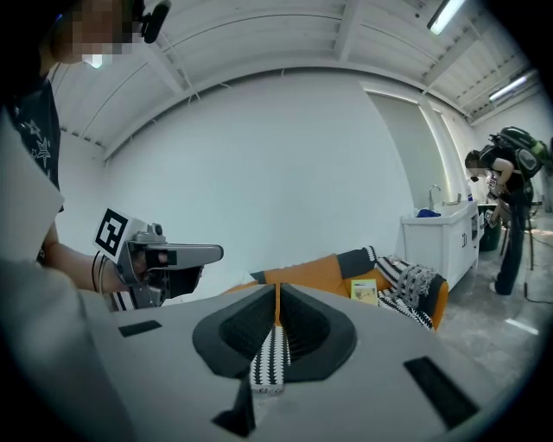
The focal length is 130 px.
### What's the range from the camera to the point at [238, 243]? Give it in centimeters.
103 cm

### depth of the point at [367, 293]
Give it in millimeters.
647 mm

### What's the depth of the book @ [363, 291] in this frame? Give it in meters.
0.67 m

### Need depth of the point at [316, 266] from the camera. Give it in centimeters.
85 cm

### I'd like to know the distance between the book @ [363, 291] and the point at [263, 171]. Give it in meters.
1.13 m

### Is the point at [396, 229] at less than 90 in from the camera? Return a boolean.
true

